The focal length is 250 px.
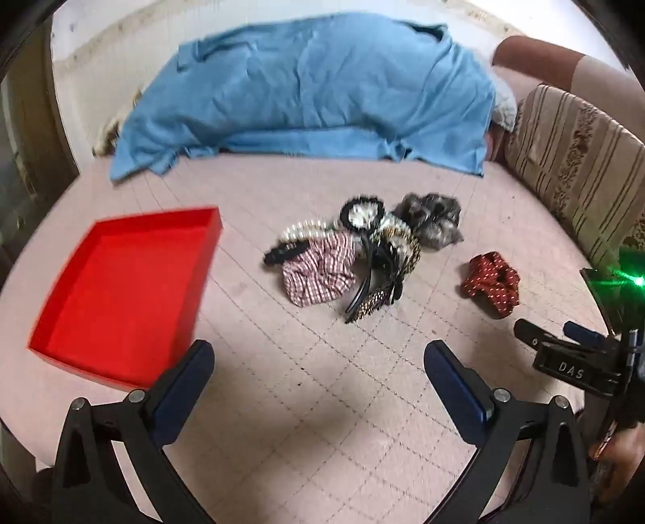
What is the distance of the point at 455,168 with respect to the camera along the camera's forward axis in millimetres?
481

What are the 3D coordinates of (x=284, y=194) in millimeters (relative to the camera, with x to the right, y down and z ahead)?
(-56, -118, 371)

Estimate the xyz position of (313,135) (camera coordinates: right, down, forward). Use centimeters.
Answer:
(-1.5, -29.4, 48.4)

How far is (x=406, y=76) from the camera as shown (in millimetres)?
396

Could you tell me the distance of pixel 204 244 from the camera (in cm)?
24.9

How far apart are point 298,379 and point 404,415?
9.4 cm

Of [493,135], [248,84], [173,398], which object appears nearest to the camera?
[173,398]

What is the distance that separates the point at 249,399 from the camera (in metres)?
0.175

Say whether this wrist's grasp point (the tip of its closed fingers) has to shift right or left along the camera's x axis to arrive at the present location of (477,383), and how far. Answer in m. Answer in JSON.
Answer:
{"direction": "right", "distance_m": 0.056}

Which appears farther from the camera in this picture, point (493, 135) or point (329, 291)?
point (493, 135)

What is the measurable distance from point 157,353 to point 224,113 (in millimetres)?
493

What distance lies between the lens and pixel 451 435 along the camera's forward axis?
15.3 cm

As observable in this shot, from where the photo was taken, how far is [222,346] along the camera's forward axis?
0.678 feet

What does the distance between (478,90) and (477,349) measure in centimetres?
62.6

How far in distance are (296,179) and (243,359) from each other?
311 mm

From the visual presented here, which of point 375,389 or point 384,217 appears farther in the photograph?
point 384,217

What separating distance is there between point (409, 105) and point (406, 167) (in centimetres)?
16.3

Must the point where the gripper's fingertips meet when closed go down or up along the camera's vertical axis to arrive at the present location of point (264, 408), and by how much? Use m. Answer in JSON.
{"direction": "down", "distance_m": 0.074}

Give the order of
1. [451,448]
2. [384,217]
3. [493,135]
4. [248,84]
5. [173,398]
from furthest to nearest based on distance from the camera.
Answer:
[493,135]
[248,84]
[384,217]
[451,448]
[173,398]

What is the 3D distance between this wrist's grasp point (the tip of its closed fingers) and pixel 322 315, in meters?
0.106

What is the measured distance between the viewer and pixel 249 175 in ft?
1.357

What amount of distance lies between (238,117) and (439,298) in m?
0.519

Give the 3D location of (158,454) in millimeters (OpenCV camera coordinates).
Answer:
(-41, 47, 39)

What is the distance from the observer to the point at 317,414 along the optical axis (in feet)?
0.558

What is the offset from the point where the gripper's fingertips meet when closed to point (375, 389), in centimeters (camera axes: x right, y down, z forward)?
(4.6, 6.4, 5.5)

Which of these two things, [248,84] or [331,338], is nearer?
[331,338]

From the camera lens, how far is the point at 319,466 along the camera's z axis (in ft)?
0.463
